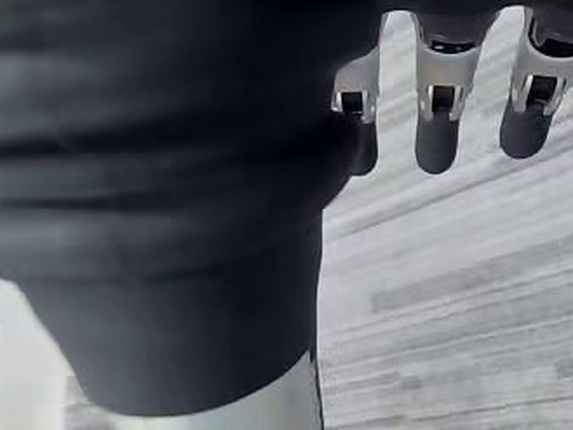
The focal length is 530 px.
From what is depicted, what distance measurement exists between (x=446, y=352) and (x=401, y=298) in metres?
0.105

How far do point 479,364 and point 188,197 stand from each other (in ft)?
2.171

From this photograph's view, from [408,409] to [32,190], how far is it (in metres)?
0.718

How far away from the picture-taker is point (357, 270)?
80.5 centimetres

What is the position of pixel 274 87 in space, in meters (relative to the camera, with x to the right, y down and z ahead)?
(-0.001, -0.011, 0.048)

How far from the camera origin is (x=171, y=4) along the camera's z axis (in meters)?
0.041

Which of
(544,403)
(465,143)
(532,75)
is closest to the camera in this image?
(532,75)

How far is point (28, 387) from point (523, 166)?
1.117 meters

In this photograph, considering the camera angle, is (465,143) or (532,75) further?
(465,143)

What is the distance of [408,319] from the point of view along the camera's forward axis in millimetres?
721

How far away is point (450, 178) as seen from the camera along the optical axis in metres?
0.720

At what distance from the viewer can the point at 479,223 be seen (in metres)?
0.673

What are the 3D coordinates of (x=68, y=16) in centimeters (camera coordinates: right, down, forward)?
(-1.5, -1.4, 4.2)

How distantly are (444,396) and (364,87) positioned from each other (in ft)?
2.008

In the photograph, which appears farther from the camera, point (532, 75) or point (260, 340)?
point (532, 75)

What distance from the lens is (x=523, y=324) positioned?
0.600 meters

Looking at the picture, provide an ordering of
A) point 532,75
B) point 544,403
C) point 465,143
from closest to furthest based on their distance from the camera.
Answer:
point 532,75 → point 544,403 → point 465,143

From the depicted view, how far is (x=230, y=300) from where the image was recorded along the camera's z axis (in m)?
0.054

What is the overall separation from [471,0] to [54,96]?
5.3 cm

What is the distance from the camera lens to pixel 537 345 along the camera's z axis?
58.2 cm

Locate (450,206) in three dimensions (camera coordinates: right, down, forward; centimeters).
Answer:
(22.8, -1.4, 71.1)

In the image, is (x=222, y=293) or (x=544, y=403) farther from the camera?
(x=544, y=403)

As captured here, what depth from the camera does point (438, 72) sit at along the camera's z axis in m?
0.143
